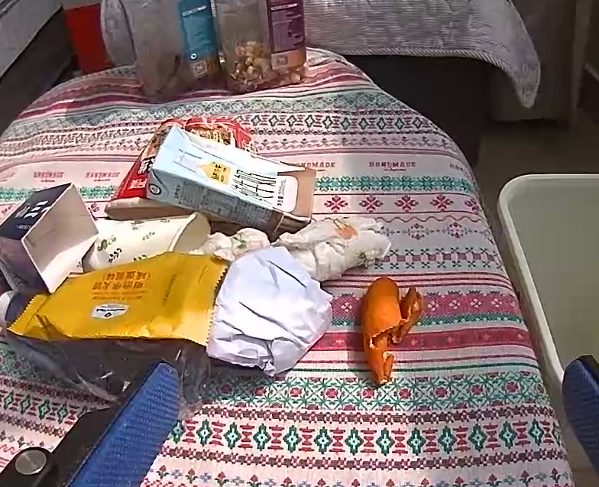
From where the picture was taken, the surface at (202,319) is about 24.0 cm away.
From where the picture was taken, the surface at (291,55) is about 49.4 cm away.
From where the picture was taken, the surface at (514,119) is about 80.5 cm away.
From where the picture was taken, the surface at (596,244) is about 42.1 cm away.
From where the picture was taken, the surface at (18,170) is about 46.1 cm away.
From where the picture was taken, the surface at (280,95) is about 49.5 cm away.
